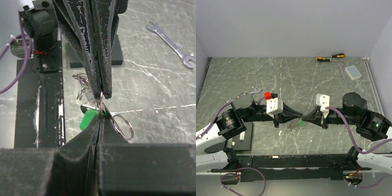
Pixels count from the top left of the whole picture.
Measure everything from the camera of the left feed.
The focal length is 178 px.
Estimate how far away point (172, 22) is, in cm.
65.7
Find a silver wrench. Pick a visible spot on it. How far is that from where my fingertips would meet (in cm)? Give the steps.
Where the fingertips would meet: at (102, 119), depth ≈ 14.9 cm
Silver wrench: at (174, 45), depth ≈ 60.7 cm
Ahead = object depth − fingertip depth = 60.7 − 14.9 = 45.8 cm
Right of the fingertips ≈ 23.0 cm
Down from the fingertips ≈ -19.7 cm
Distance = √(ahead² + right² + down²) = √(45.8² + 23.0² + (-19.7)²) = 54.9 cm
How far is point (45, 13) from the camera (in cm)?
41.8
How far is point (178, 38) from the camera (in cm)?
62.7
